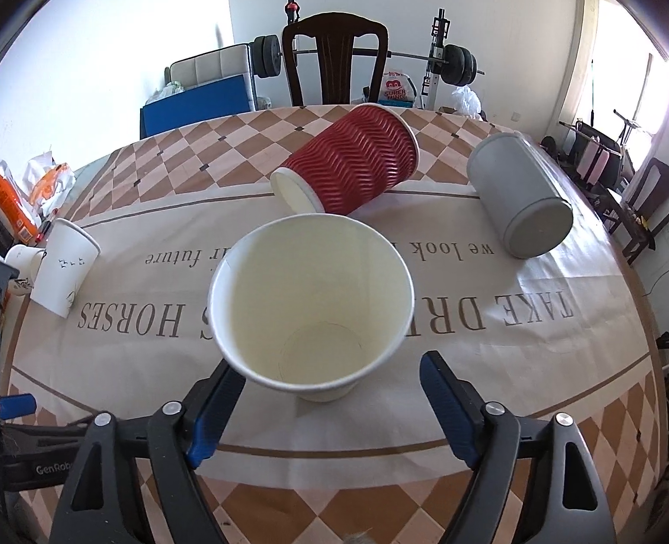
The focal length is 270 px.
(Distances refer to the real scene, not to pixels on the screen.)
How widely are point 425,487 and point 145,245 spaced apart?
0.33 meters

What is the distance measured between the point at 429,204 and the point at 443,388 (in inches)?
8.41

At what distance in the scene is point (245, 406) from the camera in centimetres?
14.9

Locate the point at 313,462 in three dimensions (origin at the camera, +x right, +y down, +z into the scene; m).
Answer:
(-0.012, 0.113, 0.130)

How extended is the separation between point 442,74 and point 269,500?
2.24 meters

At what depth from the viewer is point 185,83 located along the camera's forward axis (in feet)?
2.89

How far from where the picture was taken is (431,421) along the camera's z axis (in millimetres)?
142

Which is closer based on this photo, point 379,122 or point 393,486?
point 393,486

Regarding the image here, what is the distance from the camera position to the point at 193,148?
350mm

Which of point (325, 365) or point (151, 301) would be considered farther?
point (151, 301)

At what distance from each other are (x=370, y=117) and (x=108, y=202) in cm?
39.0

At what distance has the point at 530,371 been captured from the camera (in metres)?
0.15

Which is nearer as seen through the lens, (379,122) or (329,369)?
(329,369)

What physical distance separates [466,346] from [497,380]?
36 millimetres

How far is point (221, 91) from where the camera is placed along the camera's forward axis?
838mm

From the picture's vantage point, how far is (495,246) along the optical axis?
227mm

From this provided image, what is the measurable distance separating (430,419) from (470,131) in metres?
0.46

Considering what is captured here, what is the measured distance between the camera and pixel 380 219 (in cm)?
24.4

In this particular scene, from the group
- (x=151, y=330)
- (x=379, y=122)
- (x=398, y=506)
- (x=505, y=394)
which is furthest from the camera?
(x=379, y=122)

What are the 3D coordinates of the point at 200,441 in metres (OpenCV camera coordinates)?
(-0.040, 0.050, 0.060)

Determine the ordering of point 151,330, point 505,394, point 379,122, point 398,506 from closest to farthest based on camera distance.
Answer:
point 398,506 < point 505,394 < point 151,330 < point 379,122

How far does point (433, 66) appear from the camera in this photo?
1416mm

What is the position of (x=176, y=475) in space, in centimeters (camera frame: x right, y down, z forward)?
(-3.8, 4.8, 4.1)
